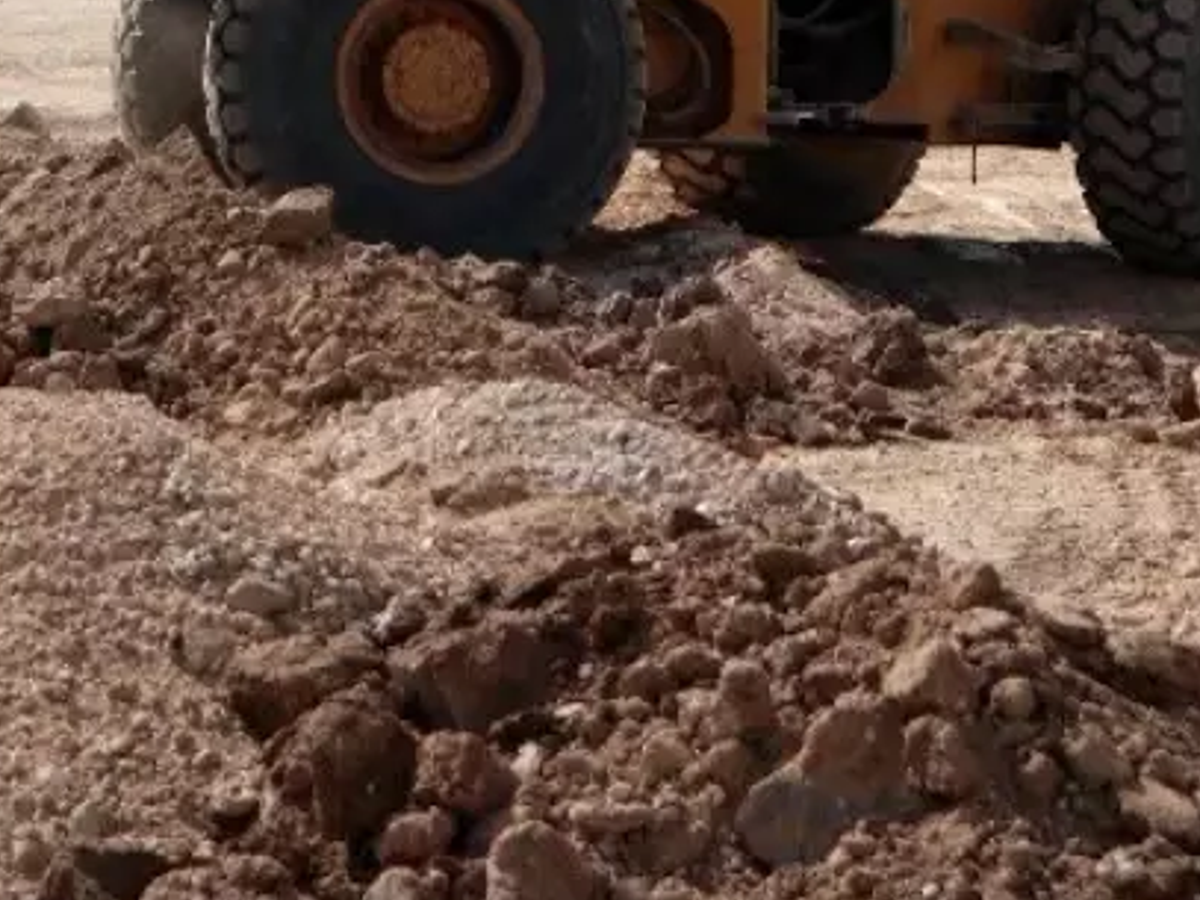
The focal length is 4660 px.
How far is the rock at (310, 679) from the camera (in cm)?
771.5
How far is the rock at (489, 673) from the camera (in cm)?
758.6
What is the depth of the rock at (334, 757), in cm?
731.6
